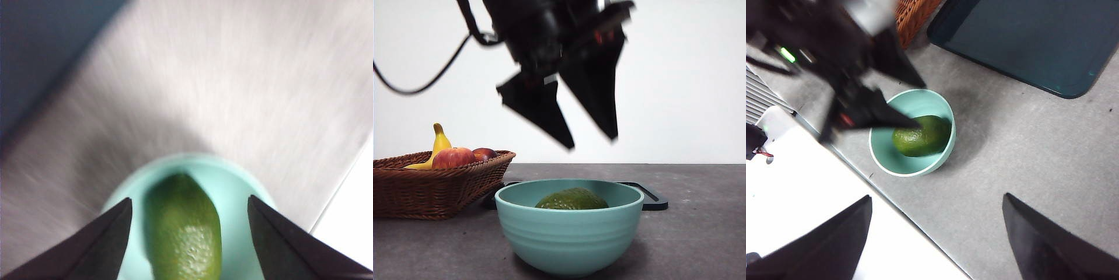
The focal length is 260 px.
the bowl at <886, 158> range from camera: 353 millimeters.
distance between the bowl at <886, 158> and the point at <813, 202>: 165 millimeters.
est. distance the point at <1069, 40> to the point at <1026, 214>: 332 millimeters.
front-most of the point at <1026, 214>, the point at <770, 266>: The point at <770, 266>.
